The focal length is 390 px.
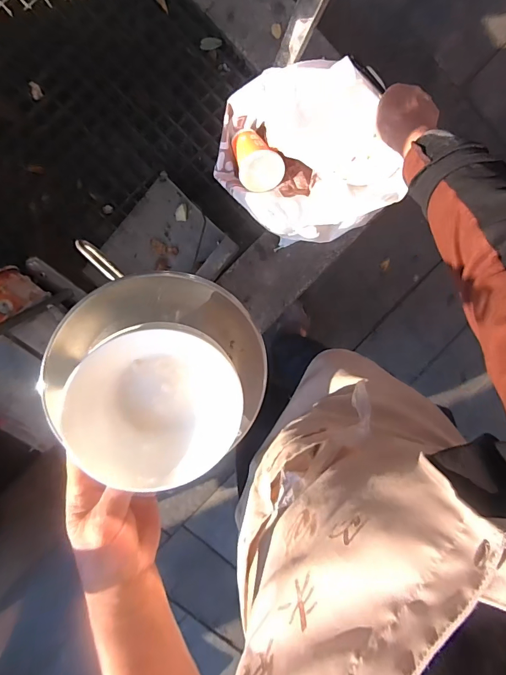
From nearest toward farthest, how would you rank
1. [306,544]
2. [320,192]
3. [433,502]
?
[433,502] → [306,544] → [320,192]

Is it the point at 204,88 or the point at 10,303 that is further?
the point at 204,88

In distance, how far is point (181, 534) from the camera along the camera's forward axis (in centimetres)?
143.0

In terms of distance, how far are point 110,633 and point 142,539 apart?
6.9cm

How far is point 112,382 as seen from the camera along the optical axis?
1.153 ft

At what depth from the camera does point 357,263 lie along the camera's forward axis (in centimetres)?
116.0

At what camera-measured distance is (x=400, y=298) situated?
1.276 metres

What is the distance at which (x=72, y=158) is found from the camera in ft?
3.289

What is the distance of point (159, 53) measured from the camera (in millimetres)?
932

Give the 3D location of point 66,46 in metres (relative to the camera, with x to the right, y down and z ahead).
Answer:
(-0.469, -0.743, 0.941)

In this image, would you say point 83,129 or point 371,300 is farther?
point 371,300

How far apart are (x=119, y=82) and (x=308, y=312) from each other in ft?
2.734

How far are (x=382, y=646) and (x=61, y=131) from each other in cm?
116.2

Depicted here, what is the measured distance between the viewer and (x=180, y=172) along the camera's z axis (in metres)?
1.022

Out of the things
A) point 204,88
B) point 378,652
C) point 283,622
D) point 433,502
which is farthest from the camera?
point 204,88

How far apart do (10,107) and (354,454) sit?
1102 mm

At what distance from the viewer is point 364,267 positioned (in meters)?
1.169

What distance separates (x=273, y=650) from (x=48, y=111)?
1158 millimetres

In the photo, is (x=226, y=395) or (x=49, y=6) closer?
(x=226, y=395)

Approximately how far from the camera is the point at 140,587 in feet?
1.301

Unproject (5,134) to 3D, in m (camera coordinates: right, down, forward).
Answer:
(-0.608, -0.511, 0.961)

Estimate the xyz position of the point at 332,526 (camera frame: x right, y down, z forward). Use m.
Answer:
(0.065, 0.146, 0.331)

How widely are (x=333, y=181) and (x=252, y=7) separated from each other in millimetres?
656
